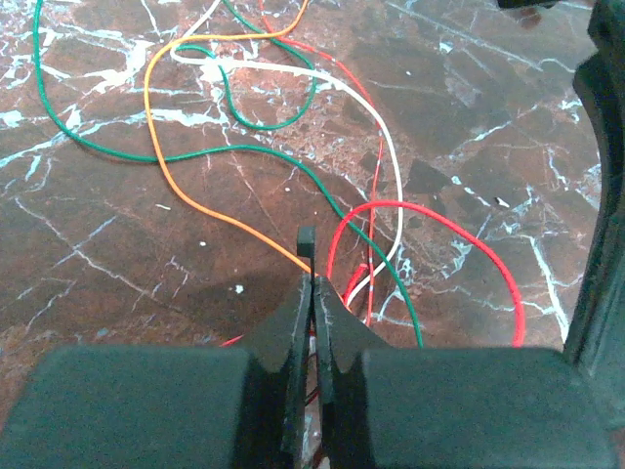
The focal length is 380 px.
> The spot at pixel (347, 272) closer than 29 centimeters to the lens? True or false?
True
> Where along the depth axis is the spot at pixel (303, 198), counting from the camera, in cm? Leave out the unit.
18.5
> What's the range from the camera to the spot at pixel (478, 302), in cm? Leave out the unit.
18.9
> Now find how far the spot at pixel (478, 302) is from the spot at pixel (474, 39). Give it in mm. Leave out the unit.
216
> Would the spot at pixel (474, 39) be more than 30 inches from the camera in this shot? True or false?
False
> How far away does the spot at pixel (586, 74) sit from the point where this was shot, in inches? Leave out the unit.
5.3
